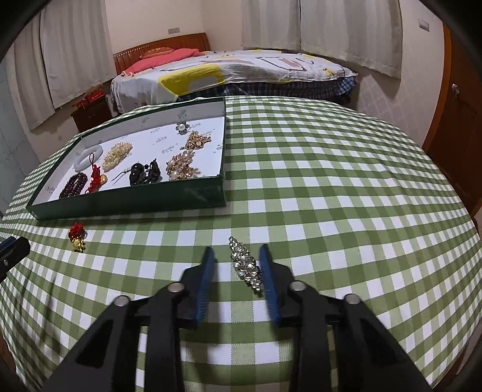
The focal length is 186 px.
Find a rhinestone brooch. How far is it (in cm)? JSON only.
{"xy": [244, 263], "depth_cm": 12.1}
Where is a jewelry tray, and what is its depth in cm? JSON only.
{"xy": [192, 193], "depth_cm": 14.4}
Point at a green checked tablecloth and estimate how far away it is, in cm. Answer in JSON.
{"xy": [331, 180], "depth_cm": 17.4}
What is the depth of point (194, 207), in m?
0.160
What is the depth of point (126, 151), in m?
0.239
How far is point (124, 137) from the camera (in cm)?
28.9
